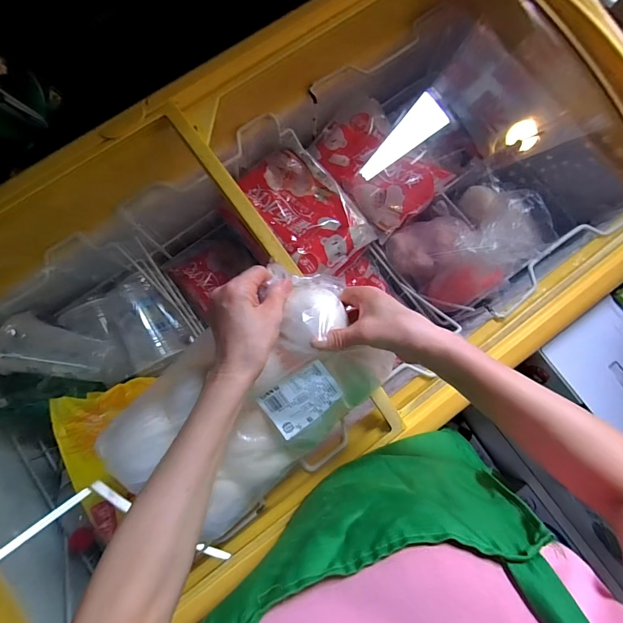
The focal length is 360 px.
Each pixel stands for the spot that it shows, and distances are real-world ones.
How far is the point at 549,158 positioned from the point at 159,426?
0.873 metres

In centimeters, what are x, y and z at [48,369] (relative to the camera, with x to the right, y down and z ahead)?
(-40.2, 8.9, 55.5)

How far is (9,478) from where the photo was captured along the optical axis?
1.922 ft

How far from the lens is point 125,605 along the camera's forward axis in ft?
0.837

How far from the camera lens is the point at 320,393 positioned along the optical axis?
384mm

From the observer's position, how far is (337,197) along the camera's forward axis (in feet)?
2.154

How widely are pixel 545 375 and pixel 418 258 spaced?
27.6cm

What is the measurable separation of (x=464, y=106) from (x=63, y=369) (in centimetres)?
120.7

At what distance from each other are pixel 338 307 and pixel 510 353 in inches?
11.40

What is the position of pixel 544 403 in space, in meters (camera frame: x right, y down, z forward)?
(0.202, 0.080, 0.315)

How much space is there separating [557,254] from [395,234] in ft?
0.975

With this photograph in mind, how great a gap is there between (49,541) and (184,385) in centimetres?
39.8

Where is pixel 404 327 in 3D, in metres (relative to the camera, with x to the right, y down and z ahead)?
(0.086, 0.014, 0.336)

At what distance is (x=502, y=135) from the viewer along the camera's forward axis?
104.1cm

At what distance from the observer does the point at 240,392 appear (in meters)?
0.323

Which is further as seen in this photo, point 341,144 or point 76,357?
point 341,144

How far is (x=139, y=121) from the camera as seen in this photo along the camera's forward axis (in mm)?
492

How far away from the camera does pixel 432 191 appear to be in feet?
2.229

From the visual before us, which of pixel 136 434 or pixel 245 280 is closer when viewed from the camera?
pixel 245 280

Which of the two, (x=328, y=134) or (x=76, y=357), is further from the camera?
(x=328, y=134)

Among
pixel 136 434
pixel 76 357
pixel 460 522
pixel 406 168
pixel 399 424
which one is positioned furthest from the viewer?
pixel 406 168

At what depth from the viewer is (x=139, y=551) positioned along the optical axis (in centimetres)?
27.1

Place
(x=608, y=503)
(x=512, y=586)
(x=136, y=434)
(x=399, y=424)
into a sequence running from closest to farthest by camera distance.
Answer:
(x=512, y=586), (x=608, y=503), (x=136, y=434), (x=399, y=424)
